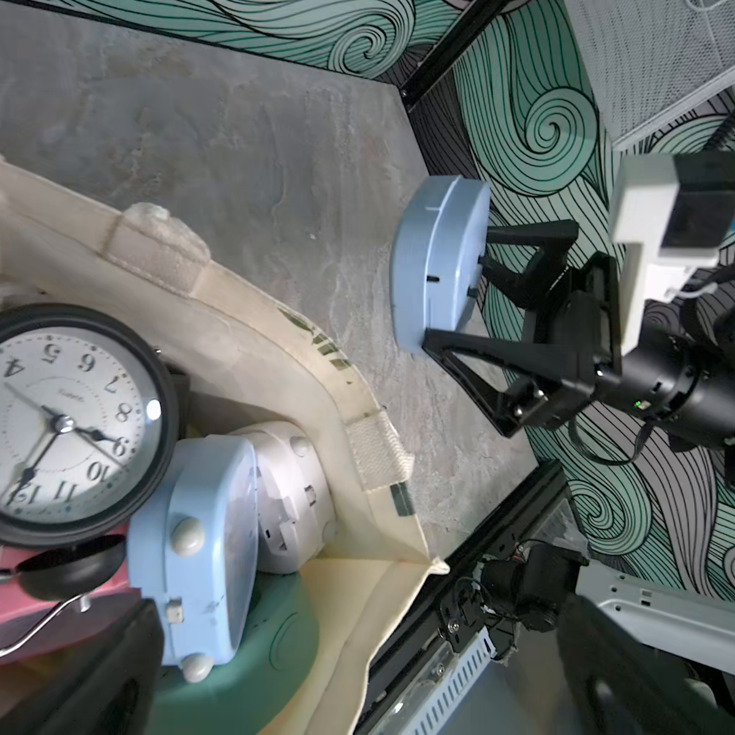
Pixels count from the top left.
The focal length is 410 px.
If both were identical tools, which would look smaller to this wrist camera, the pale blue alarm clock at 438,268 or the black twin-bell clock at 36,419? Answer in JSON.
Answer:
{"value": "the pale blue alarm clock"}
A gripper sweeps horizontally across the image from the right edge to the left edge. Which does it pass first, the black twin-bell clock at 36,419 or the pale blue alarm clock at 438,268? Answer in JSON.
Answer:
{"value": "the pale blue alarm clock"}
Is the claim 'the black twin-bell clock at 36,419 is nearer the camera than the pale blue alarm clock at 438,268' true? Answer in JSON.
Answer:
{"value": "yes"}
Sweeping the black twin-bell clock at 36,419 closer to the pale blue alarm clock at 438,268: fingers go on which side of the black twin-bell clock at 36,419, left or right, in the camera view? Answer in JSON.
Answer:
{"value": "left"}
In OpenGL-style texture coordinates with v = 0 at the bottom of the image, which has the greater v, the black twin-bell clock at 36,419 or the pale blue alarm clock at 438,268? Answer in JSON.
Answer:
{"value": "the pale blue alarm clock"}
